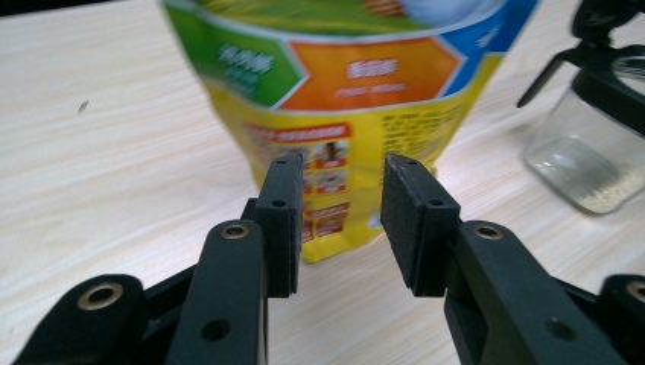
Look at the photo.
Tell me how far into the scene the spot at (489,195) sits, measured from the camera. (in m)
around 0.239 m
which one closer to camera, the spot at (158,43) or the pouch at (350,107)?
the pouch at (350,107)
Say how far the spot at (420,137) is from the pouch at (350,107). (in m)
around 0.038 m
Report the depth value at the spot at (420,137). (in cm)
around 14.9 cm
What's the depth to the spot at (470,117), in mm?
around 296 mm
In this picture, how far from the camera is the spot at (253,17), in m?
around 0.115 m
